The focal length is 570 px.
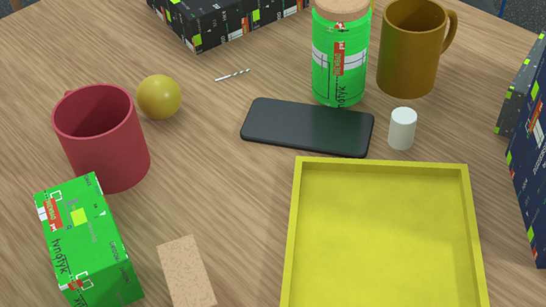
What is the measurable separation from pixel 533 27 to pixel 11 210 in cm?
199.2

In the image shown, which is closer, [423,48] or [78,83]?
[423,48]

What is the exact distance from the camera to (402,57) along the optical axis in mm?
698

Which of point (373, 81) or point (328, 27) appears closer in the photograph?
point (328, 27)

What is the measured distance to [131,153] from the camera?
2.092ft

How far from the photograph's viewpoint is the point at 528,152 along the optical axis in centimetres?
59.8

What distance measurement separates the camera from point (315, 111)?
72.6 centimetres

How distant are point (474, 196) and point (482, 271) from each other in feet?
0.353

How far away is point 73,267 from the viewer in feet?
1.679

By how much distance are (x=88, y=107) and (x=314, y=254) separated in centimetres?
31.3

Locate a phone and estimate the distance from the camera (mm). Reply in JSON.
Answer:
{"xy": [308, 128], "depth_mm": 706}

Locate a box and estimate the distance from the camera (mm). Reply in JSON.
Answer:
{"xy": [86, 245], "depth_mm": 527}

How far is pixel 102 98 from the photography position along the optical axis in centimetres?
66.6

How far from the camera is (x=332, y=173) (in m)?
0.661

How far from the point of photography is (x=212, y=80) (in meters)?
0.789

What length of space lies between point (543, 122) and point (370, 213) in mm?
195

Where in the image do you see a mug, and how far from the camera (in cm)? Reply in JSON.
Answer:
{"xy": [412, 50], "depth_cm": 68.6}

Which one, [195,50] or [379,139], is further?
[195,50]

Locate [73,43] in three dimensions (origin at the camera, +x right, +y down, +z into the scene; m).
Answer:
(-0.301, -0.166, 0.862)

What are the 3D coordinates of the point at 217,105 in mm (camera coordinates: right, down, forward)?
(-73, -63, 754)
